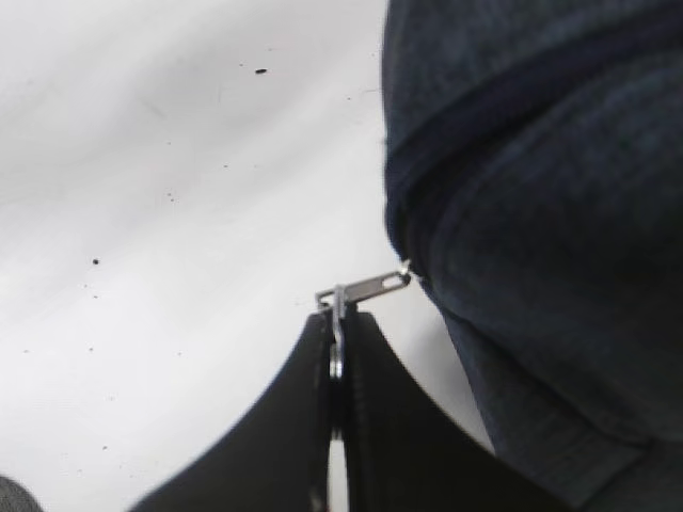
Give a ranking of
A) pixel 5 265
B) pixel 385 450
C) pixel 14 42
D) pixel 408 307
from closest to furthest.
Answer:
pixel 385 450 < pixel 408 307 < pixel 5 265 < pixel 14 42

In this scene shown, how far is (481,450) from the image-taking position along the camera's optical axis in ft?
0.227

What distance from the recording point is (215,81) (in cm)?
31.8

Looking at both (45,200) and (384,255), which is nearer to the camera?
(384,255)

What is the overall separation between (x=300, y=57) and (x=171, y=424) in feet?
0.692

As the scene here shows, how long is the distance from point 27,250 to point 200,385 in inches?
5.41

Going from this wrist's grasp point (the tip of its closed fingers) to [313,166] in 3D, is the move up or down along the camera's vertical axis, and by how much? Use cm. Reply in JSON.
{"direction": "up", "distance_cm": 6.1}

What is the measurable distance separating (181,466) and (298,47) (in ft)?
0.767

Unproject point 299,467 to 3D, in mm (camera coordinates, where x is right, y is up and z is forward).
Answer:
(-5, -28, 64)

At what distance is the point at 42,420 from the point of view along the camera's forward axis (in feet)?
0.766

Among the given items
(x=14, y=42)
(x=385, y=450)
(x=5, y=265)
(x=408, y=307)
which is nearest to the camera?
(x=385, y=450)

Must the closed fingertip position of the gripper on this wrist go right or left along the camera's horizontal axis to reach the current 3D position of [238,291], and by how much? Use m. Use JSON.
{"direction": "left", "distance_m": 0.048}

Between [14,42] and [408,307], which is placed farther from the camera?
[14,42]

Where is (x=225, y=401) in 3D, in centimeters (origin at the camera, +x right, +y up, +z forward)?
(-4.9, -6.9, 21.9)

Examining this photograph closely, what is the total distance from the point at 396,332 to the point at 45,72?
12.17 inches

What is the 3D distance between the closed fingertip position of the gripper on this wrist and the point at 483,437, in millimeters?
97

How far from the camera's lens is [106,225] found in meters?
0.282

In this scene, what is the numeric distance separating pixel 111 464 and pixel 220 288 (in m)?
0.084

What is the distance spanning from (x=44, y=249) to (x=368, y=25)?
0.724 feet

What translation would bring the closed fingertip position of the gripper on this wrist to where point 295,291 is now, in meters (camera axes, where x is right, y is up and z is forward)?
(-0.021, 0.000, 0.116)

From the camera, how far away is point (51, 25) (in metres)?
0.387

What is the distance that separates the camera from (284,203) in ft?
0.859

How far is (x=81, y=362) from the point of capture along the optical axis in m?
0.244

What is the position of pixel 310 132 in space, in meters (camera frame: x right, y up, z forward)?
(-0.018, 0.056, 0.280)

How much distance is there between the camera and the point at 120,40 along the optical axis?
360 millimetres

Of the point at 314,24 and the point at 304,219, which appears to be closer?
the point at 304,219

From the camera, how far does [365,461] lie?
0.067 m
